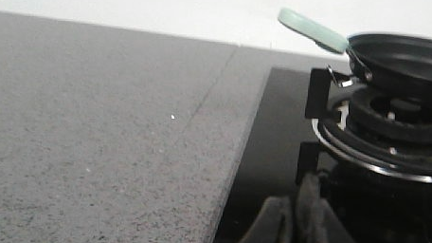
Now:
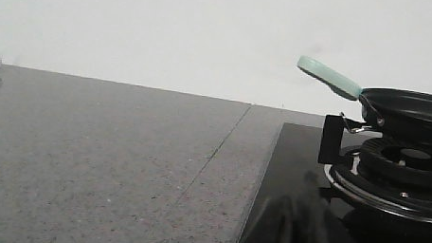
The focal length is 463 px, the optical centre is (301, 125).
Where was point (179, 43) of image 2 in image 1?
out of view
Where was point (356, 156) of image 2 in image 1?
[345, 106]
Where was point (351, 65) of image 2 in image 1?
[342, 1]
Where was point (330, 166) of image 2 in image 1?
[317, 121]
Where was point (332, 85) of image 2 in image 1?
[316, 41]
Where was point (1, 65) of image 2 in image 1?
out of view
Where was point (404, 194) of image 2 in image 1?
[392, 149]
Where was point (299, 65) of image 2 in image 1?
[280, 19]
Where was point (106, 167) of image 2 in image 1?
[85, 130]
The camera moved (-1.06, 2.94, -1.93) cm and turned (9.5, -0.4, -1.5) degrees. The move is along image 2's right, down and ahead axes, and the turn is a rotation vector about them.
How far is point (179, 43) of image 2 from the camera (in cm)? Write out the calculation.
In image 1: out of view, so can't triangulate
Depth by eye ≈ 72.9 cm
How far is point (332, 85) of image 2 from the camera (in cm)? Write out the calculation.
In image 1: (316, 41)
Lens distortion: small
Without the rotation = (316, 41) rotated by (-9.5, 0.4, 1.5) degrees = (320, 119)
Shift in y = 119 − 85 = 34 px
Pixels from centre = 119 − 125 = -6 px
Depth = (focal length × move down − pixels from centre × move ahead) / shift = (463 × 2.94 − (-6) × (-1.93)) / 34 = (1361.22 − 11.58) / 34 = 1349.64 / 34 = 39.7 cm
